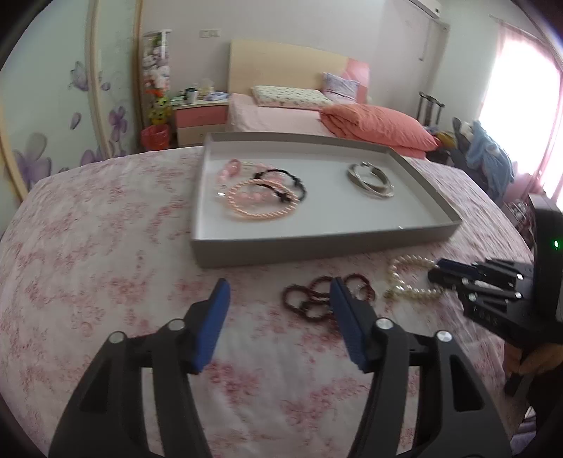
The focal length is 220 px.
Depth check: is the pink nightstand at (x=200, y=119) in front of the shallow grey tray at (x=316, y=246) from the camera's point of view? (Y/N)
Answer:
N
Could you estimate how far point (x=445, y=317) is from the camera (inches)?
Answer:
approximately 6.2 inches
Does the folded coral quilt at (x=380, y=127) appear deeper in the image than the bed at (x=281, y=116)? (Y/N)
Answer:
N
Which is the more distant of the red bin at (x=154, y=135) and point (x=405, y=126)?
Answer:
the red bin at (x=154, y=135)
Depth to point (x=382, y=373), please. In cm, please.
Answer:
approximately 4.9 centimeters
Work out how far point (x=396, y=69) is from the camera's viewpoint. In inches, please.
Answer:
approximately 73.4 inches
